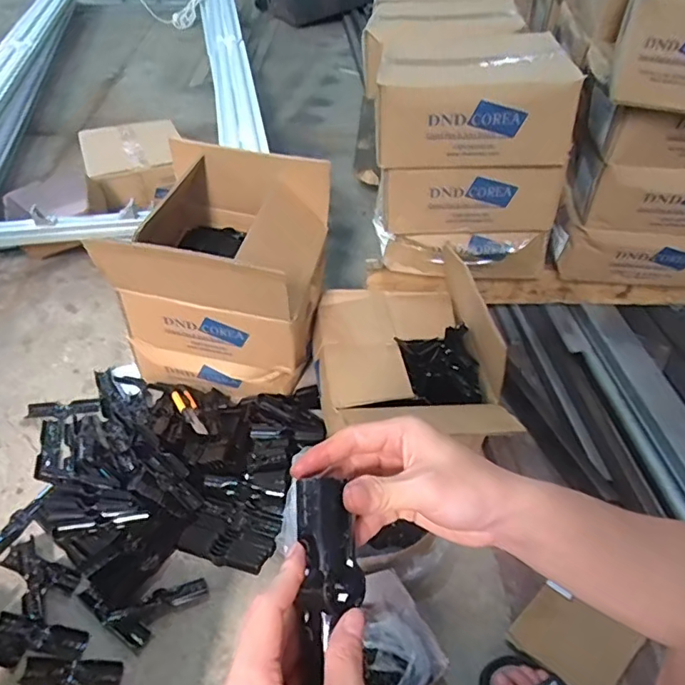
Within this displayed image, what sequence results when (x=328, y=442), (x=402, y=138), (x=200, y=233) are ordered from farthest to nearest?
(x=200, y=233) → (x=402, y=138) → (x=328, y=442)

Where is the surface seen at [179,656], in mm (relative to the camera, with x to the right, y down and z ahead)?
(-224, 431, 733)

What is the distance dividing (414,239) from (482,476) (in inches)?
28.55

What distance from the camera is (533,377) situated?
1.084 meters

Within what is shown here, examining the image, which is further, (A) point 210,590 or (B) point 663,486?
(B) point 663,486

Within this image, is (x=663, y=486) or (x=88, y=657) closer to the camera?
(x=88, y=657)

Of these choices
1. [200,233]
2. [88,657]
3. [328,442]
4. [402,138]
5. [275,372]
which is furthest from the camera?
[200,233]

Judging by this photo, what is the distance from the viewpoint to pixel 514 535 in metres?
0.362

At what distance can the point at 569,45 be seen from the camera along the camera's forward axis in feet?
3.538

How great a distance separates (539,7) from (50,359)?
1385 millimetres

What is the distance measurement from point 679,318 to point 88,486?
1.223 meters

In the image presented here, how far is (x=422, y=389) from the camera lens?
928 mm

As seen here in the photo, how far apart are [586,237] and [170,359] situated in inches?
31.75

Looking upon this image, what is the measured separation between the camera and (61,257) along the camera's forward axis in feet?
4.350

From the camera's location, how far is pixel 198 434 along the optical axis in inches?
34.94

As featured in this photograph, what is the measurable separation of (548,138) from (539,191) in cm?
15.1

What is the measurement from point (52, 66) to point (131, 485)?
6.828ft

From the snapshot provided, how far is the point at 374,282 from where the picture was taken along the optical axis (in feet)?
3.665

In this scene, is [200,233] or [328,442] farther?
[200,233]

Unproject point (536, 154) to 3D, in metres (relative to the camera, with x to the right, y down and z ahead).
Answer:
(0.382, -0.369, 1.047)

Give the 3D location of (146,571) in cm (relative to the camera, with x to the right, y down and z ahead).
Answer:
(-29.2, 34.1, 79.3)

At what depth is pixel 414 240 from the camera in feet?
3.339

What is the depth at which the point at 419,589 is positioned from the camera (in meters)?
0.777
